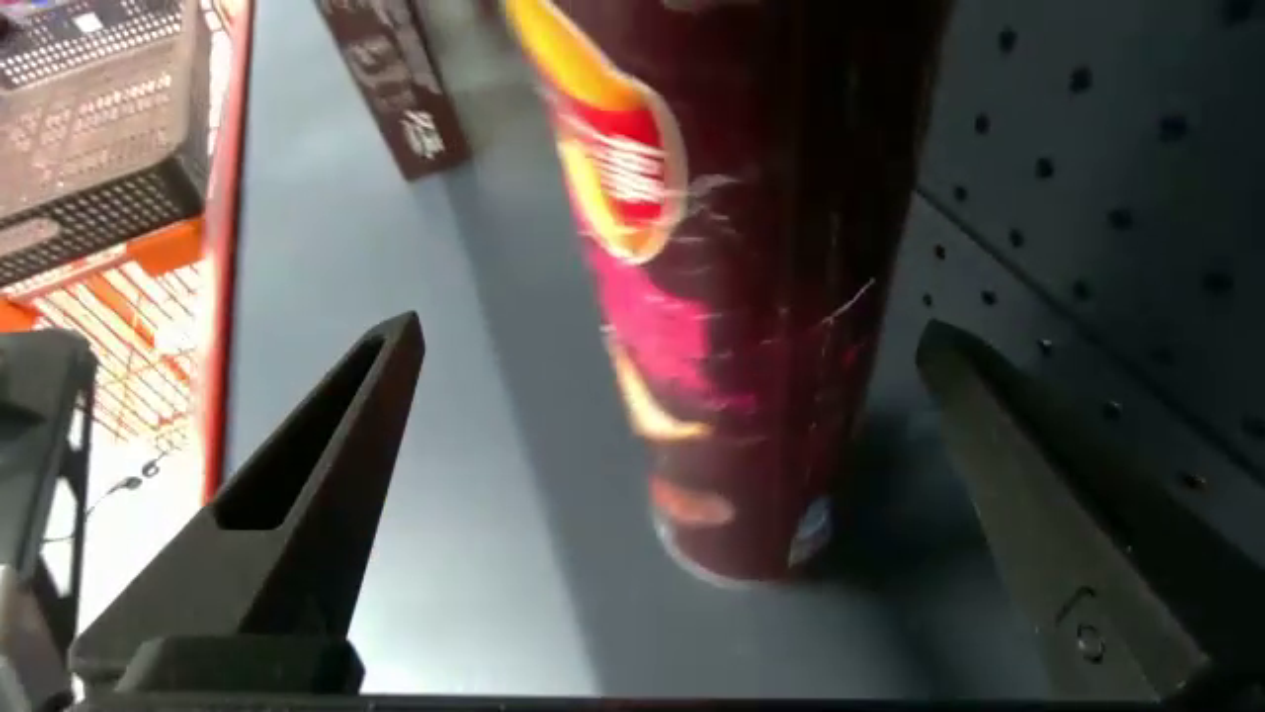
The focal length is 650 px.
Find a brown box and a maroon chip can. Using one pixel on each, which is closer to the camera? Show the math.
Brown box: pixel (384, 76), depth ~ 33.4 cm
Maroon chip can: pixel (736, 105), depth ~ 8.5 cm
Depths: 8.5 < 33.4
Closer: maroon chip can
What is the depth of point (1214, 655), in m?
0.063
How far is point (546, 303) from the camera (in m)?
0.325
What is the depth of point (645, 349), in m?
0.134
